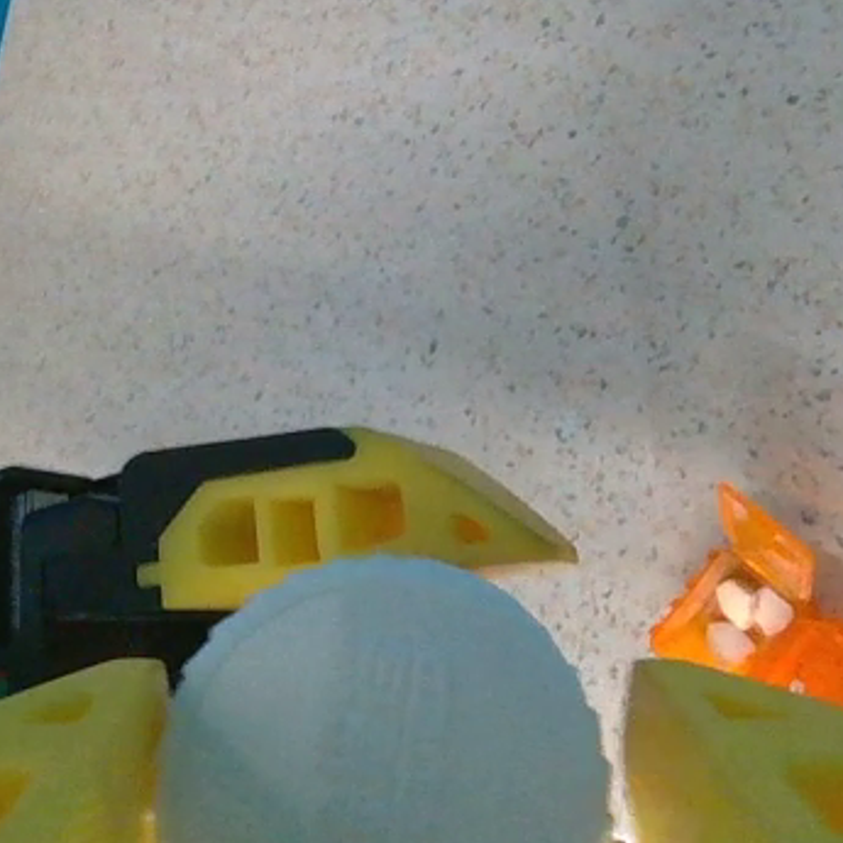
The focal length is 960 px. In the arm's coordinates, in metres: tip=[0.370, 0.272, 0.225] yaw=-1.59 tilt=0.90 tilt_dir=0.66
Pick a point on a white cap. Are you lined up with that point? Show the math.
White cap: at (384, 758)
Where the gripper would land, going straight down: (399, 709)
Offset right in the picture ≈ 0.006 m
Offset up in the picture ≈ -0.002 m
Picture right, in the arm's axes = (cos(yaw), sin(yaw)) = (cos(-1.59), sin(-1.59)) = (-0.019, -1.000)
Picture up, in the arm's axes = (-sin(yaw), cos(yaw)) = (1.000, -0.019)
Move = offset right · picture right + offset up · picture up = 0.006 · (-0.019, -1.000) + (-0.002) · (1.000, -0.019) = (-0.002, -0.006) m
Target = tip + move = (0.370, 0.272) + (-0.002, -0.006) = (0.368, 0.266) m
Distance to move = √((-0.002)² + (-0.006)²) = 0.006 m
Lined up (within 0.02 m)? 0.006 < 0.02, so yes
